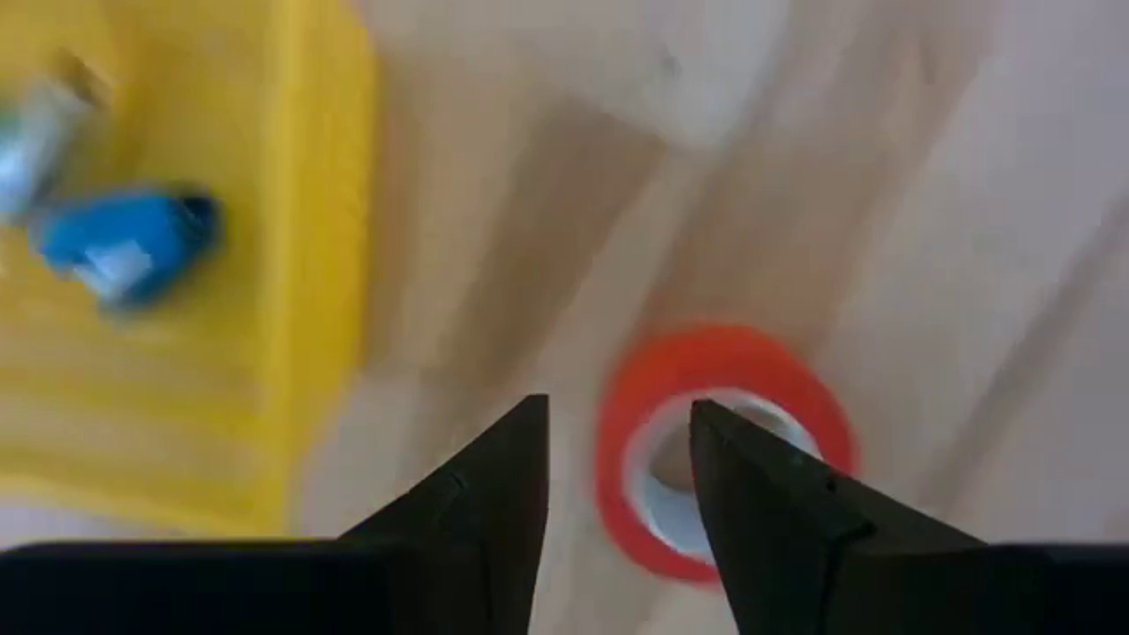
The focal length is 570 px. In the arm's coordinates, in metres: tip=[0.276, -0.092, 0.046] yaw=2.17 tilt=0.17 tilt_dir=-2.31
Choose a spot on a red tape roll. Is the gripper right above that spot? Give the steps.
Red tape roll: pixel (718, 362)
Spot straight below the gripper: (614, 365)
Offset right in the picture: about 0.024 m
Offset up in the picture: about 0.004 m
Picture right, in the arm's axes = (cos(yaw), sin(yaw)) = (cos(2.17), sin(2.17)) = (-0.564, 0.826)
Picture up, in the arm's axes = (-sin(yaw), cos(yaw)) = (-0.826, -0.564)
Move = offset right * picture right + offset up * picture up = 0.024 * (-0.564, 0.826) + 0.004 * (-0.826, -0.564) = (-0.017, 0.018) m
New position = tip + move = (0.276, -0.092) + (-0.017, 0.018) = (0.259, -0.074) m
Distance to move = sqrt((-0.017)^2 + 0.018^2) = 0.025 m
Lined up (within 0.02 m)? 0.025 >= 0.02, so no
